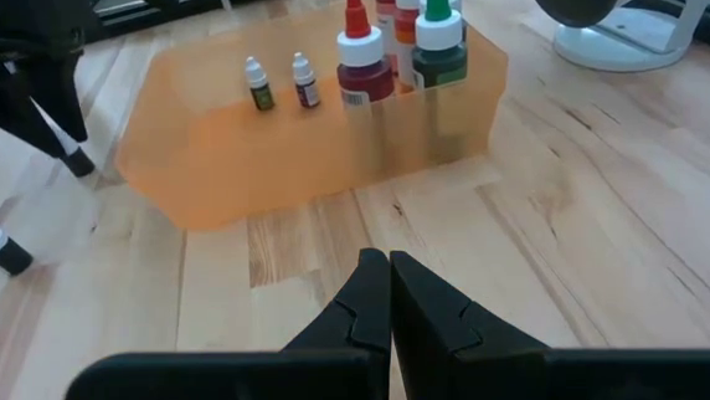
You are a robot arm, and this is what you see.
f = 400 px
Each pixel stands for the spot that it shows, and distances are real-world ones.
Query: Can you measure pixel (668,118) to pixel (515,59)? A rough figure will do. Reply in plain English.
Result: Going straight from pixel (668,118) to pixel (515,59) covers 0.14 m.
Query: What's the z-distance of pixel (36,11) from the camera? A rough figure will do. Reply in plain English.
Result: The image puts pixel (36,11) at a depth of 0.27 m.
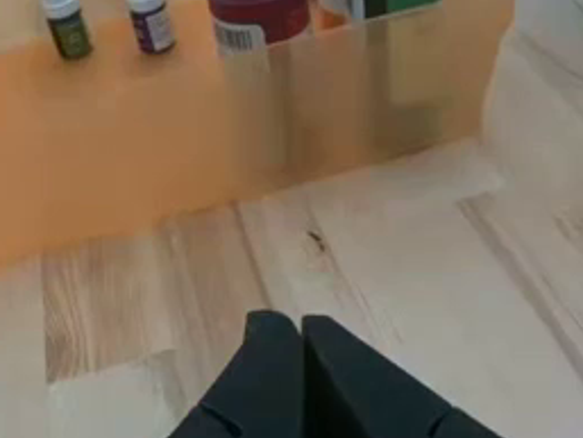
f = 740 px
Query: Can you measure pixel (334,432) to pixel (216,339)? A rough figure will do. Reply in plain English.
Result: Going straight from pixel (334,432) to pixel (216,339) covers 0.17 m.
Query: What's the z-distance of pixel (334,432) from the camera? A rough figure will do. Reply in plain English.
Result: The image puts pixel (334,432) at a depth of 0.08 m.
